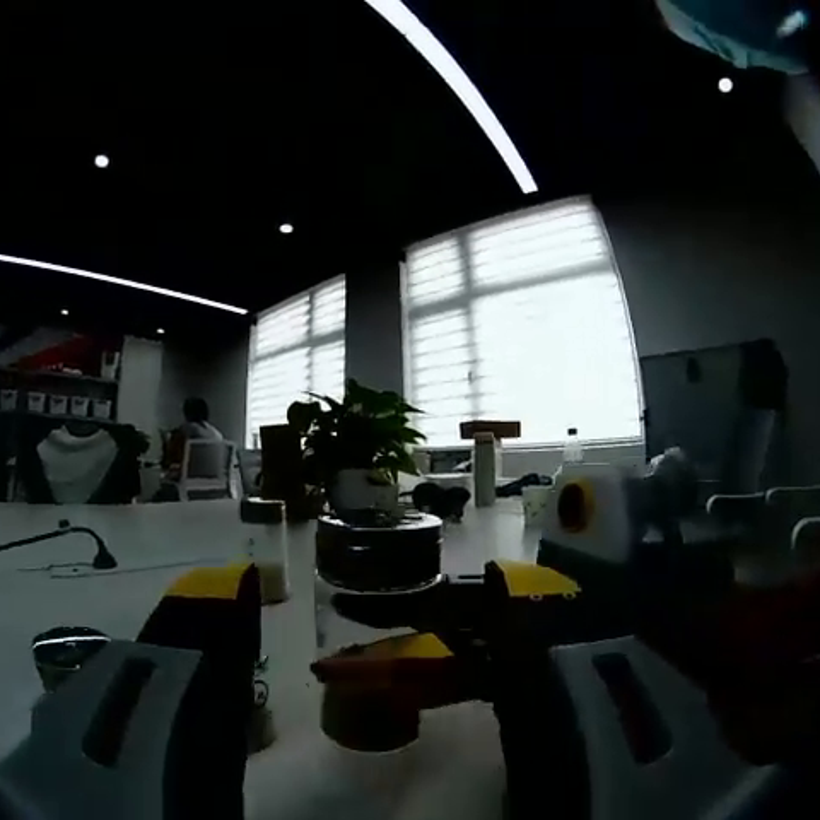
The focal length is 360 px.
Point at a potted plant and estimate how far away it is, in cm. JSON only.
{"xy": [357, 436], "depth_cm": 92.6}
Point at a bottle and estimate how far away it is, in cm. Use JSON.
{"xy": [574, 453], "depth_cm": 93.8}
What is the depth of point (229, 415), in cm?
439.2
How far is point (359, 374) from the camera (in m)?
3.076
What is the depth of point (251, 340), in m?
4.301
